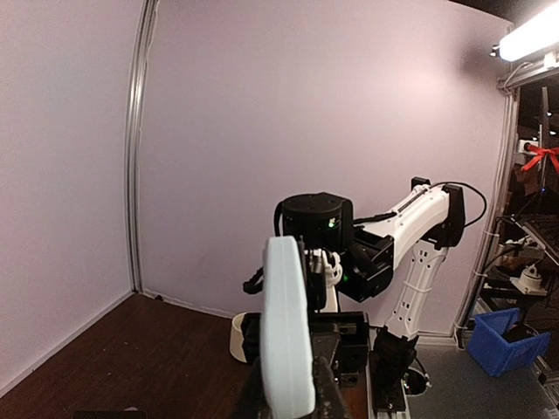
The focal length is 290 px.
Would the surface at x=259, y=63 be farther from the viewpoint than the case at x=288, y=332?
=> Yes.
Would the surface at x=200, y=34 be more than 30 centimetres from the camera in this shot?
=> Yes.
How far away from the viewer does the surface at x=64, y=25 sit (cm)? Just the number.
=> 42.9
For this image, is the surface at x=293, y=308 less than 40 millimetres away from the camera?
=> No.
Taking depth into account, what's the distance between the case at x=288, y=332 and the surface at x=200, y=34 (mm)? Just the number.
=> 851
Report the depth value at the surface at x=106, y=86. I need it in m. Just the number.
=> 0.630
